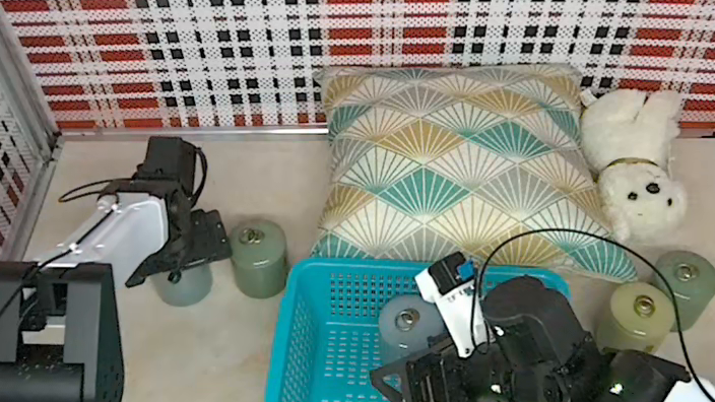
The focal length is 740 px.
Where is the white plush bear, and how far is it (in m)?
(630, 140), 1.103 m
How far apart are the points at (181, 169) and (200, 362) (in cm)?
27.8
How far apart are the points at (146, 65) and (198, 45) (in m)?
0.10
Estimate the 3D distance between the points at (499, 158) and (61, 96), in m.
0.74
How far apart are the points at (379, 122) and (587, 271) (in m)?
0.34
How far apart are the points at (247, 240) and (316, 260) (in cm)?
9.9
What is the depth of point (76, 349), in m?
0.55
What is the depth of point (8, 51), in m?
1.12
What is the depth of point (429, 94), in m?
1.06
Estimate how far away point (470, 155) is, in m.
0.98
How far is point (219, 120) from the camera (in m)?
1.29
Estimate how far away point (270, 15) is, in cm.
112.3
